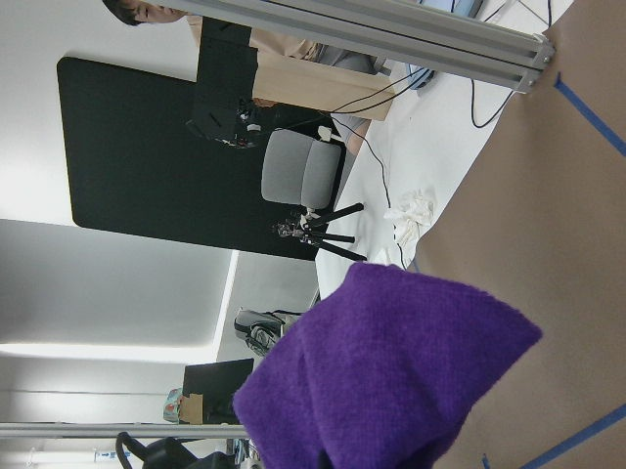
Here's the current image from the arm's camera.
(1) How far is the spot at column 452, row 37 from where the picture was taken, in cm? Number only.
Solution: 53.4
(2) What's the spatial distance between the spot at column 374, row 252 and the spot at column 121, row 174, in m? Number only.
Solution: 2.195
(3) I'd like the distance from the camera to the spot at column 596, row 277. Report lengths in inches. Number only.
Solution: 18.9
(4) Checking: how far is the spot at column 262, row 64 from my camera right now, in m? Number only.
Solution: 1.227
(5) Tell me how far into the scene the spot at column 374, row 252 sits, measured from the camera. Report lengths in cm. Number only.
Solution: 130.3
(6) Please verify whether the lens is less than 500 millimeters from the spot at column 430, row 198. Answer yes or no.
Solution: No
